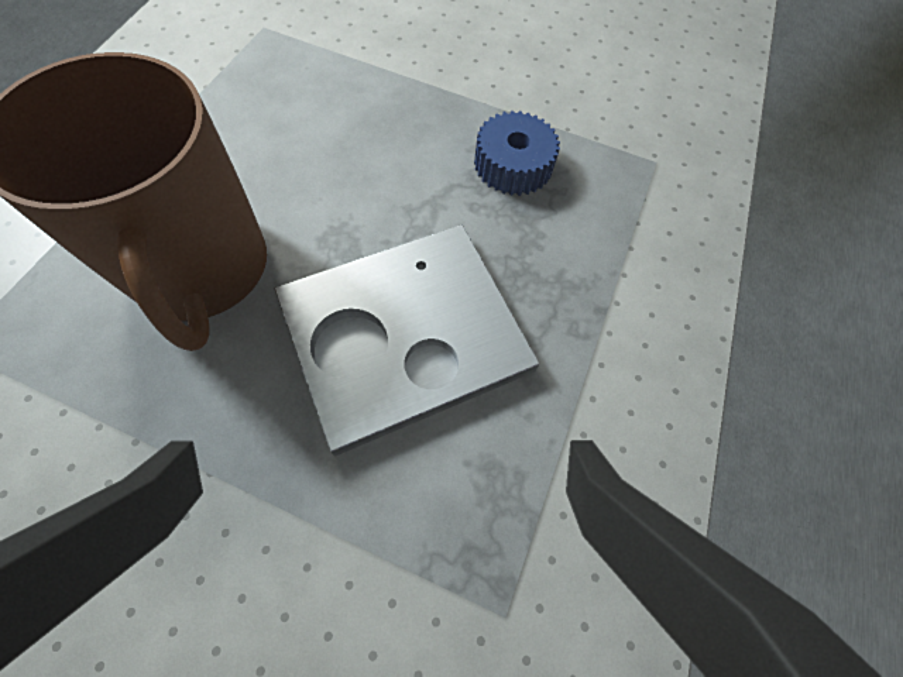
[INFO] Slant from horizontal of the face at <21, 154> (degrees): 89°
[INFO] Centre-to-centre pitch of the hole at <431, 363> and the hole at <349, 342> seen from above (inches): 1.9 inches
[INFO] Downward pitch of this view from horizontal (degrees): 66°
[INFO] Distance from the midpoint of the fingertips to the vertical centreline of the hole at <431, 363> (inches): 3.0 inches
